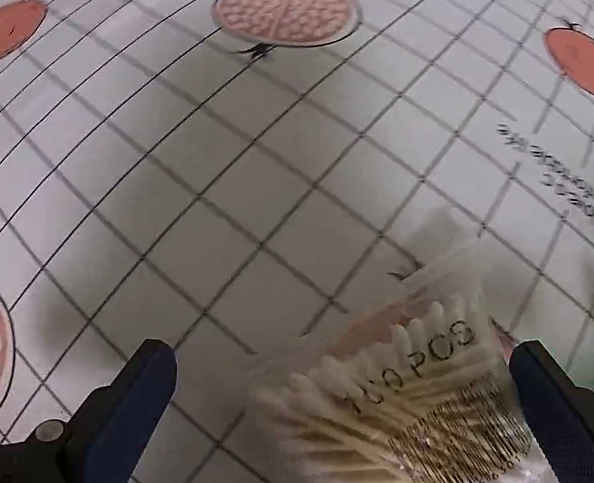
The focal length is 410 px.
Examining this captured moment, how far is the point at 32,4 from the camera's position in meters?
0.186

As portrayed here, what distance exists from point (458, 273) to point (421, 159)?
4.7 cm

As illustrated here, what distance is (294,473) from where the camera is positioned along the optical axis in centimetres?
11.2

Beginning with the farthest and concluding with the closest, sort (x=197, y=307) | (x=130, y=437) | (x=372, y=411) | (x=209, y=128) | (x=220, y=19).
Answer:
1. (x=220, y=19)
2. (x=209, y=128)
3. (x=197, y=307)
4. (x=372, y=411)
5. (x=130, y=437)

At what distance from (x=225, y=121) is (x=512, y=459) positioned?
0.502ft

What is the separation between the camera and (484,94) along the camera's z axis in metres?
0.167

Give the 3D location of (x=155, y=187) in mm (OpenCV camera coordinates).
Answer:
(-52, -19, 144)

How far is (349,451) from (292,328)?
0.043 m

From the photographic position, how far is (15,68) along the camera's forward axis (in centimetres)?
16.6

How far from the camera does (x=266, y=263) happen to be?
135 mm

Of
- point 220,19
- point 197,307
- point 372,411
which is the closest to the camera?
point 372,411

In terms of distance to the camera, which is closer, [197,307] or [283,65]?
[197,307]

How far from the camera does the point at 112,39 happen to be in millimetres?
171

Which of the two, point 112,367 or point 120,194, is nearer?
point 112,367

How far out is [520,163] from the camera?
154 mm

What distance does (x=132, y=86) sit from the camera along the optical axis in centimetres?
16.1

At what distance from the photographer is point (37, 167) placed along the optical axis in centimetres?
14.5

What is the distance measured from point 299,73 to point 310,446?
14.2 cm

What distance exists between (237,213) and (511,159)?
0.115 metres

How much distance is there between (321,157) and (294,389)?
0.083m

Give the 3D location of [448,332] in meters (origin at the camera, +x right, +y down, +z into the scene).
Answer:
(0.044, 0.027, 0.112)

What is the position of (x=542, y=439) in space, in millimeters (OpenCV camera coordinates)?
(59, 50, 80)

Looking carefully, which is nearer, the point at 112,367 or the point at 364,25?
the point at 112,367
